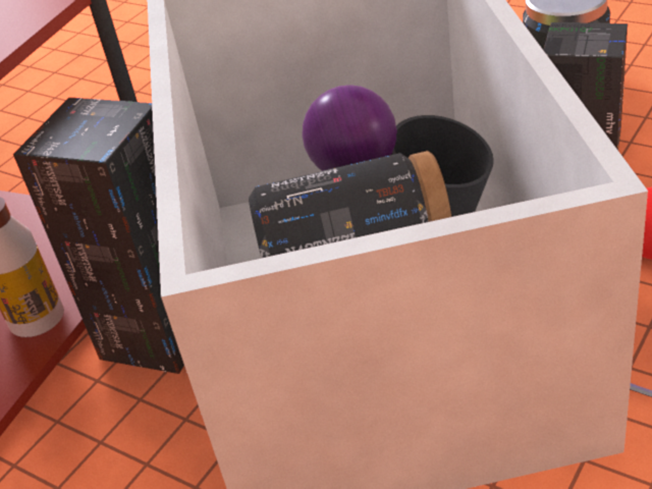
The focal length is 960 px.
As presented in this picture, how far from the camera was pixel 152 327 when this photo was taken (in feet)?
2.385

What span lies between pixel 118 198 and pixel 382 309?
0.722 feet

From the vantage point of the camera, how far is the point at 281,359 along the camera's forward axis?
0.534 meters

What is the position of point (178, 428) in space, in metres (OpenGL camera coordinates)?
(-0.110, -0.137, -0.713)

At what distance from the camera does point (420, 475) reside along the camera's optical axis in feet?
2.034

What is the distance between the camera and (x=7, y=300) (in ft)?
2.533

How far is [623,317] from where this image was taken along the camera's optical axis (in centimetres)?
56.0

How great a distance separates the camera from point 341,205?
1.961ft

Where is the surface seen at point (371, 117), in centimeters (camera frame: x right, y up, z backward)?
(3.1, 8.6, -64.7)

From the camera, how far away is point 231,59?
0.820 meters

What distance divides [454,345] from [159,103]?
0.259 m

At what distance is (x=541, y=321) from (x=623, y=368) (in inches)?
3.04

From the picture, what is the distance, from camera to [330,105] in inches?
25.61

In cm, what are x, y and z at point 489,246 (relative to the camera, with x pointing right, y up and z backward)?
(8.7, -0.1, -50.8)

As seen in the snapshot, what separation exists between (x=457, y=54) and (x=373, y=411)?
1.222 feet

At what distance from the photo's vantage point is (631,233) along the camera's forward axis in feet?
1.704
